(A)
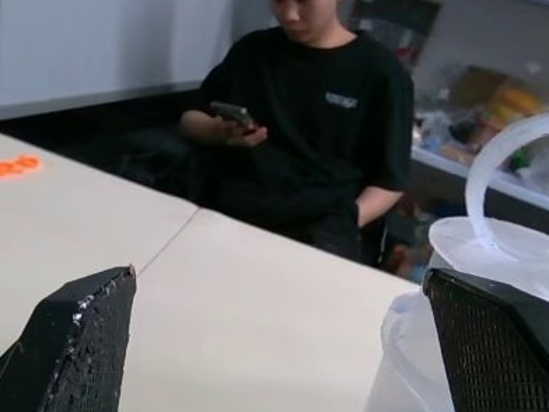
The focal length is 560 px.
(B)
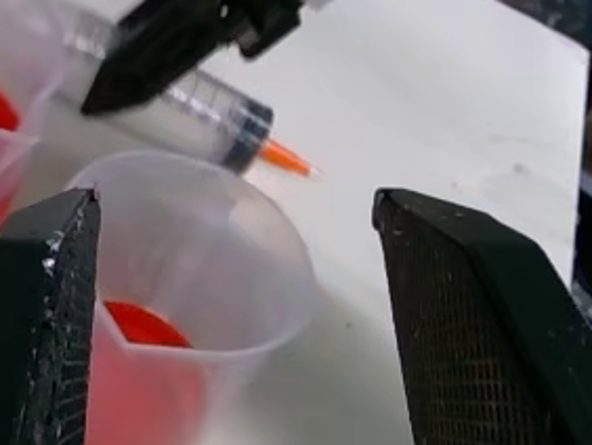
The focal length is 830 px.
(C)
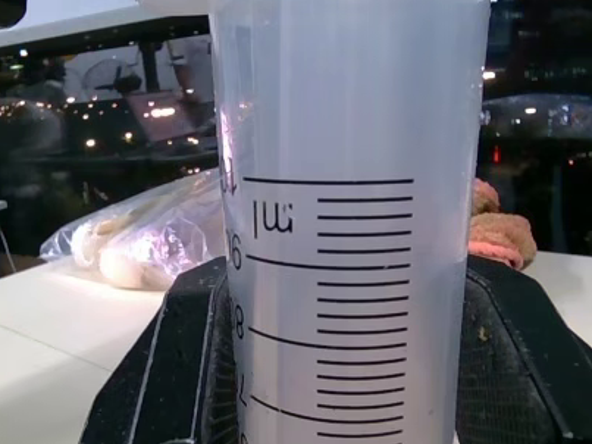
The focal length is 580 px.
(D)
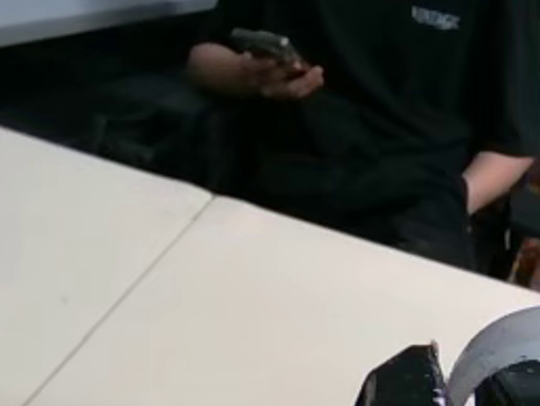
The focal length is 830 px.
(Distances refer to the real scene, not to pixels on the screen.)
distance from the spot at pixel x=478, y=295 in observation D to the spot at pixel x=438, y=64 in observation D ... 59.3 cm
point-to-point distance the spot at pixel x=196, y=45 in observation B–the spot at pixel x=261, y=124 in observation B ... 6.3 cm
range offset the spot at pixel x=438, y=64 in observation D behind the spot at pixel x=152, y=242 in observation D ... 55.8 cm
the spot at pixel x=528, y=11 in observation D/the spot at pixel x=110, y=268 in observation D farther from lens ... The spot at pixel x=528, y=11 in observation D
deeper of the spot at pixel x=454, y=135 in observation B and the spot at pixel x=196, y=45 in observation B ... The spot at pixel x=454, y=135 in observation B
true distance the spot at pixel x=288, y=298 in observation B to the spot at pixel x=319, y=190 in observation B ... 17.9 cm
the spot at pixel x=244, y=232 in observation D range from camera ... 68.5 cm
